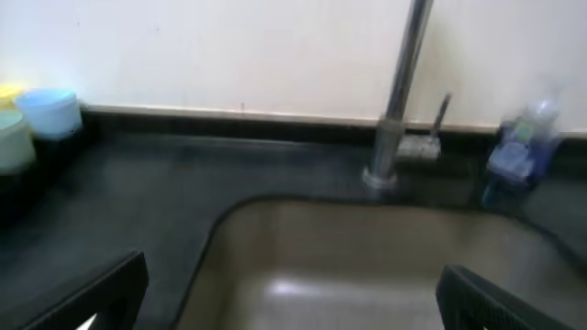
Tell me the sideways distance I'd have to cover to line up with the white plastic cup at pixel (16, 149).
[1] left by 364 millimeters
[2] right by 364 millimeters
[1] left by 364 millimeters
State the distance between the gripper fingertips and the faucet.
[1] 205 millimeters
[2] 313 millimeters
[2] 313 millimeters
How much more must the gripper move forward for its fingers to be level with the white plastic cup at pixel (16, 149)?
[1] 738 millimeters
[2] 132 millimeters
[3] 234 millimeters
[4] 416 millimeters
[3] 234 millimeters
